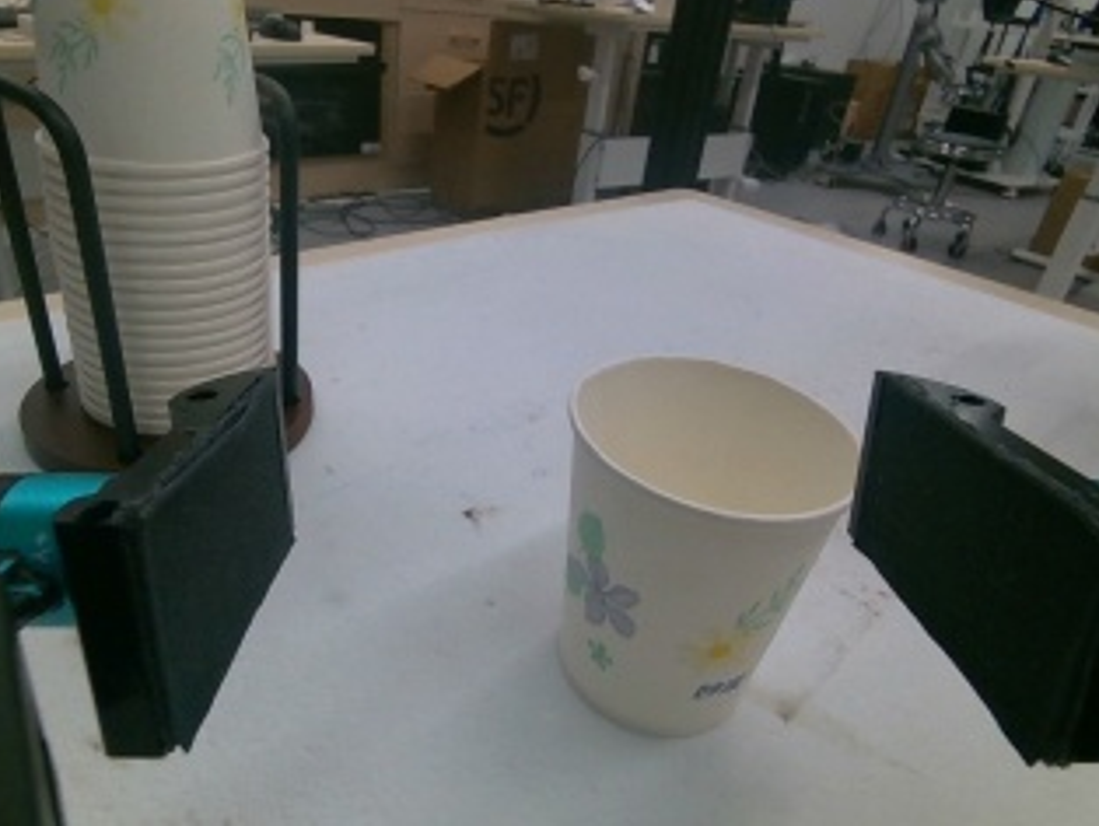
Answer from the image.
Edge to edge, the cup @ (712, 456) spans 5.6 cm.
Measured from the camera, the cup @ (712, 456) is 21.6 cm away.
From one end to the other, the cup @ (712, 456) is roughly 9.6 cm.
